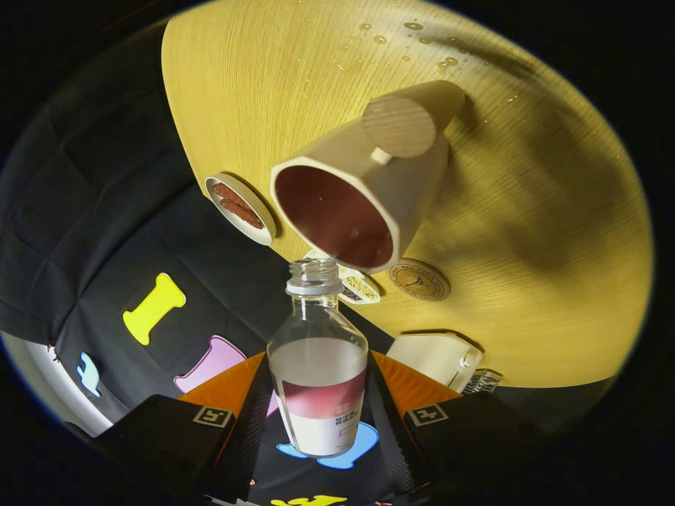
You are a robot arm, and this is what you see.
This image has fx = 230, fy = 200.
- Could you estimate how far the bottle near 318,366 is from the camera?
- 0.105 m
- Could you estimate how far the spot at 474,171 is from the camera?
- 0.146 m
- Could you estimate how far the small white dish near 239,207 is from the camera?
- 0.464 m
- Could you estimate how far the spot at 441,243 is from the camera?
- 0.234 m
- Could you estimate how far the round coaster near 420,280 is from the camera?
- 0.304 m
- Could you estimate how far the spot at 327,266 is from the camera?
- 0.119 m
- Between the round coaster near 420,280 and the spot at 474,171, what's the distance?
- 0.196 m
